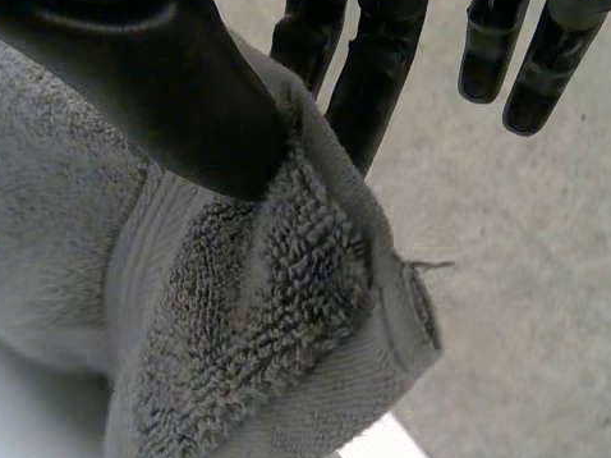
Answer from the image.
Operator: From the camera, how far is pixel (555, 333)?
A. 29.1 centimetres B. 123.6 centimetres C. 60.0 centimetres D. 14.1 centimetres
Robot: C
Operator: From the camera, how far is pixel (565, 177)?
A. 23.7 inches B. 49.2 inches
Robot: A
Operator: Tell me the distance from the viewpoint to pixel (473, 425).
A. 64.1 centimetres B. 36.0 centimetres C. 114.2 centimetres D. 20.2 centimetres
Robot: A
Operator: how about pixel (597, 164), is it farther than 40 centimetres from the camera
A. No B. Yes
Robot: B
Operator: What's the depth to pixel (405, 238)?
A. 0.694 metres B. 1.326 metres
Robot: A
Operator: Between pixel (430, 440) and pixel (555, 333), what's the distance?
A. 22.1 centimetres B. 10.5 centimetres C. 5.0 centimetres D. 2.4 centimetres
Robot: A
